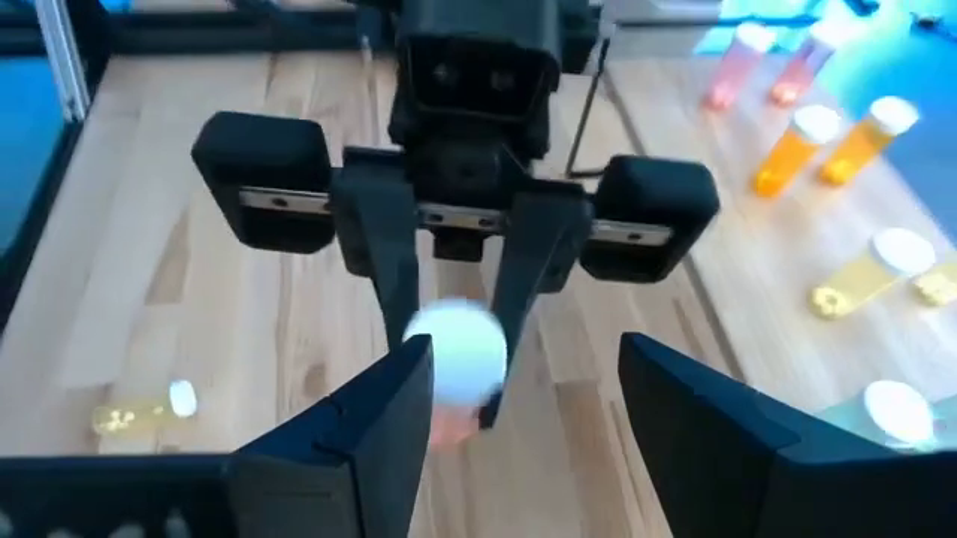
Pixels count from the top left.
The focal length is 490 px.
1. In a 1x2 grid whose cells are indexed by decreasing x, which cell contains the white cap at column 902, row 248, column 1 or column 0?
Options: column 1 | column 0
column 0
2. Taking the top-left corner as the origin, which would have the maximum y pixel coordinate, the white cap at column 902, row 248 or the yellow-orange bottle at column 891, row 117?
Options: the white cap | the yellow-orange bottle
the white cap
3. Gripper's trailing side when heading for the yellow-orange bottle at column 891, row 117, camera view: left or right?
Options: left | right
left
